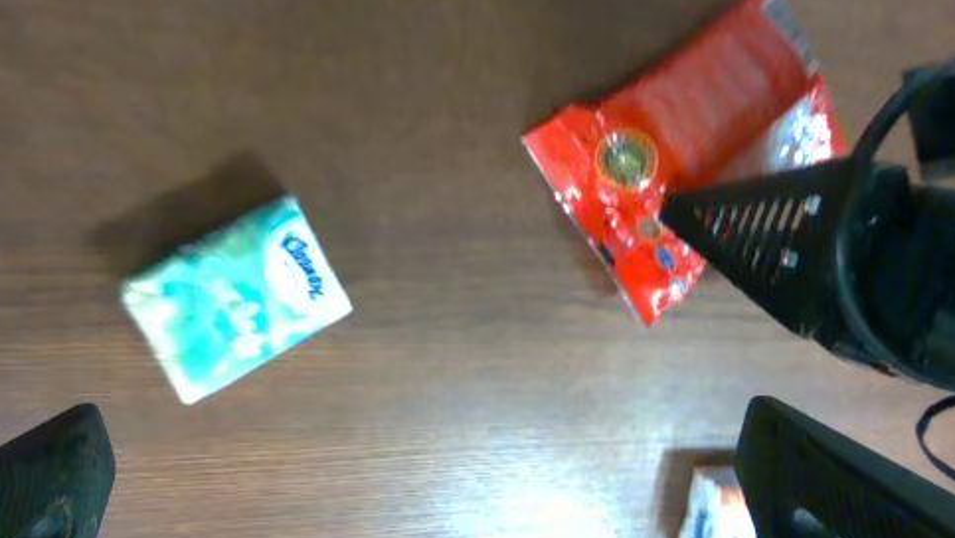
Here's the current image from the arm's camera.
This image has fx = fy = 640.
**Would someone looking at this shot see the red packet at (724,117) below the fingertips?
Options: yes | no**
no

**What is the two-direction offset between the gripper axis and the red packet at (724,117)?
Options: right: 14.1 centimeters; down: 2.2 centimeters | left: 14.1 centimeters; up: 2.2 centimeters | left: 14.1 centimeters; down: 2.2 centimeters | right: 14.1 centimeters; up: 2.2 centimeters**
right: 14.1 centimeters; down: 2.2 centimeters

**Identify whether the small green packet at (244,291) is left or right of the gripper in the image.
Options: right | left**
left

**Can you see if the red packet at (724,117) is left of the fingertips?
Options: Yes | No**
No

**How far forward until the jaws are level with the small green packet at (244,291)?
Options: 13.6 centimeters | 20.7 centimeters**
13.6 centimeters

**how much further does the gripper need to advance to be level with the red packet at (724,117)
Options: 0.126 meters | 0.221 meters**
0.221 meters

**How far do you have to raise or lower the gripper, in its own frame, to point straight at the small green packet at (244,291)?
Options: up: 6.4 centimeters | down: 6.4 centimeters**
down: 6.4 centimeters

